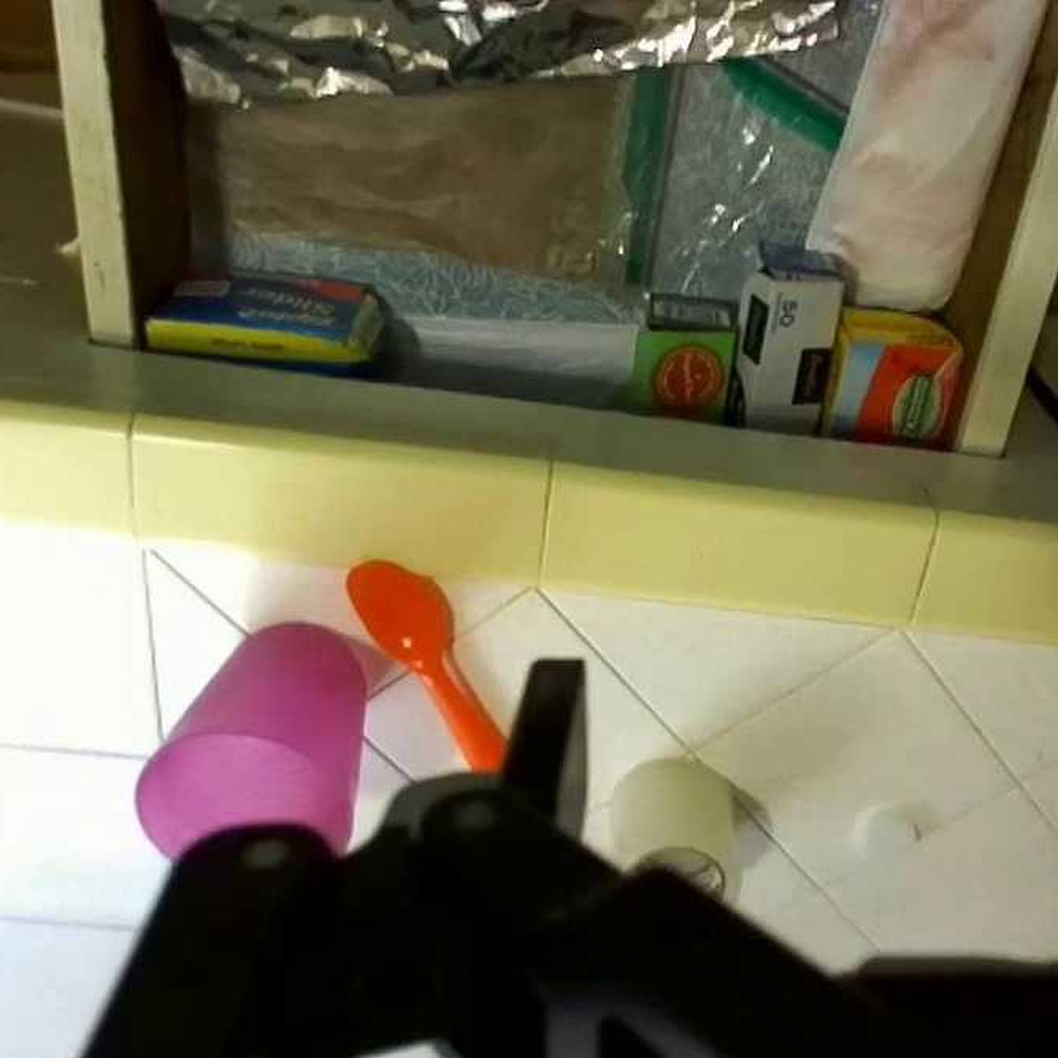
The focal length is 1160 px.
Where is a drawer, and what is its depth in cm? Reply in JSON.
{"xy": [95, 175], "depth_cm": 49.5}
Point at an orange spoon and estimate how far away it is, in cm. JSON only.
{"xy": [429, 652], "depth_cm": 47.1}
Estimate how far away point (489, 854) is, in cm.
10.9
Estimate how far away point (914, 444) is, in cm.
59.6
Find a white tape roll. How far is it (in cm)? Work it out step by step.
Position in the image: (674, 816)
Edge pixels: (613, 795), (736, 836)
Size in the image = √((736 − 613)² + (836 − 795)²) = 130 px
True size ≈ 5.8 cm
Depth = focal length × true size ÷ size in the image = 1160 × 5.8 ÷ 130 = 51.8 cm
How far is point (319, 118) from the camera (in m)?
0.56
